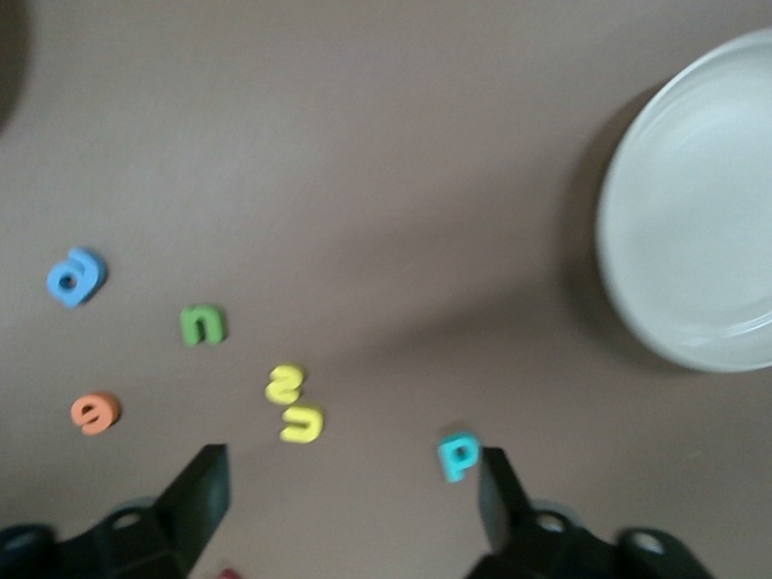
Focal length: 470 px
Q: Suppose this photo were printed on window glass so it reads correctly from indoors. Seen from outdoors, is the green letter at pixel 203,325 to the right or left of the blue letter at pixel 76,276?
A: Left
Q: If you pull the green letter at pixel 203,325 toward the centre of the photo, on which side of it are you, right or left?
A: Right
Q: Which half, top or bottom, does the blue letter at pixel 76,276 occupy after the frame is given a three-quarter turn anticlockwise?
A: Top
